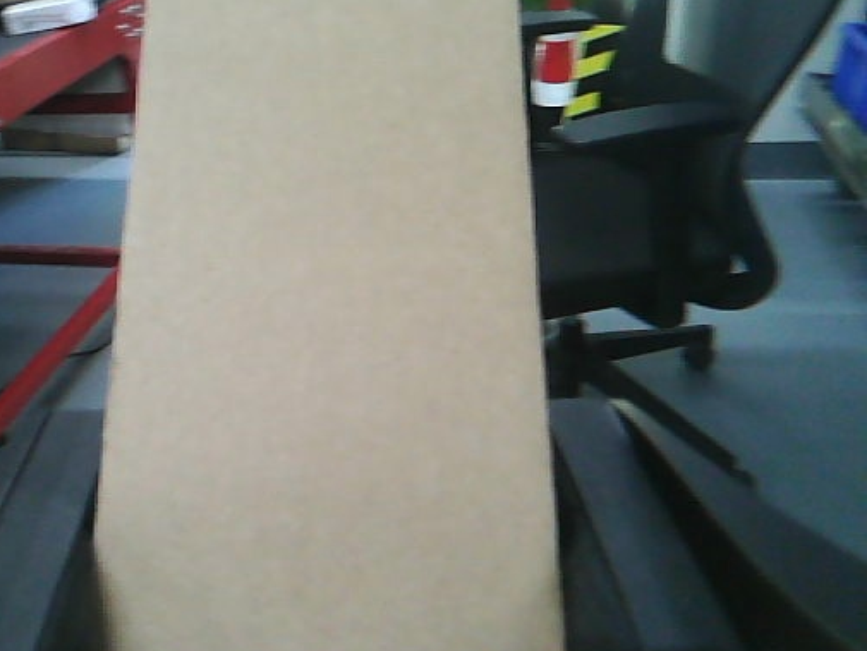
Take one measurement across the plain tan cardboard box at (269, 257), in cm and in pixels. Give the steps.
True span ≈ 4.3 cm
Opposite edges: (124, 257), (533, 257)
Span in pixels = 533 - 124 = 409 px
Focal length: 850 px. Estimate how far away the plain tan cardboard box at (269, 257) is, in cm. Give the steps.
Depth = focal length · true span / span in pixels = 850 · 4.3 / 409 = 8.9 cm
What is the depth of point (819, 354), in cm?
175.0
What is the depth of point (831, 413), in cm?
160.1
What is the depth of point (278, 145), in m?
0.10
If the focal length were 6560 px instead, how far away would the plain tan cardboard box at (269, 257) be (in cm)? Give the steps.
Depth = focal length · true span / span in pixels = 6560 · 4.3 / 409 = 69.0 cm
